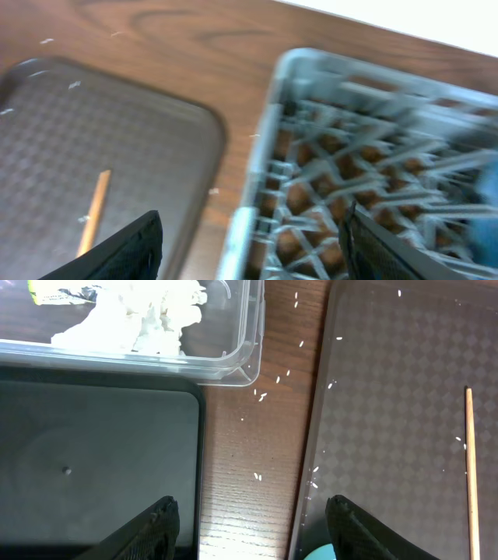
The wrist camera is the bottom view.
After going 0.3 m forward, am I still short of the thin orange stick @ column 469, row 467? no
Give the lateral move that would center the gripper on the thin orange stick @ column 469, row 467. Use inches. About 10 in to the right.
